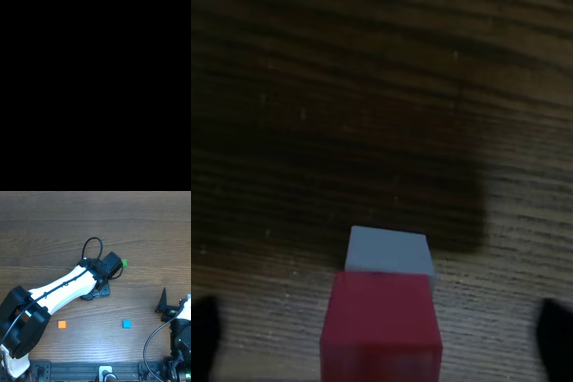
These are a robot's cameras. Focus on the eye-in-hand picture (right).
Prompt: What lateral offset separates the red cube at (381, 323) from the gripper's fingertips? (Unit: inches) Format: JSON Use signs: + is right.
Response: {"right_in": 0.1}

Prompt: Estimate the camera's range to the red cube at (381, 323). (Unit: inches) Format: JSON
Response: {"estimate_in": 3.3}

